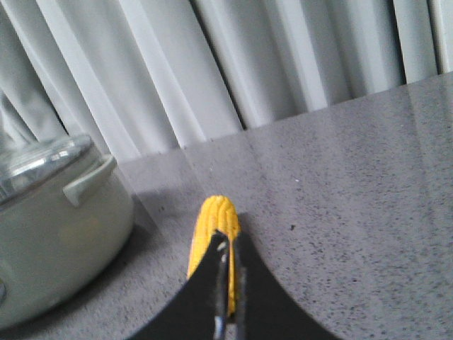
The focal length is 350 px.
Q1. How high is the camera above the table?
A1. 22.0 centimetres

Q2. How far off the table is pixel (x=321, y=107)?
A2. 0.0 centimetres

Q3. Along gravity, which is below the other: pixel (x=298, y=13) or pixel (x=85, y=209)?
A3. Pixel (x=85, y=209)

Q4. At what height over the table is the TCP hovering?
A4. 14.8 centimetres

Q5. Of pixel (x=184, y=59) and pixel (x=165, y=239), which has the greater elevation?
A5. Pixel (x=184, y=59)

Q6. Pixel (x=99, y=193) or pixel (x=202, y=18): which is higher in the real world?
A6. Pixel (x=202, y=18)

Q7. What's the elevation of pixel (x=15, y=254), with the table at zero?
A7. 8.9 centimetres

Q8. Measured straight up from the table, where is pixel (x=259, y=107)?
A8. 3.5 centimetres

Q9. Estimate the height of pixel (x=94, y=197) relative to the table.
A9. 9.2 centimetres

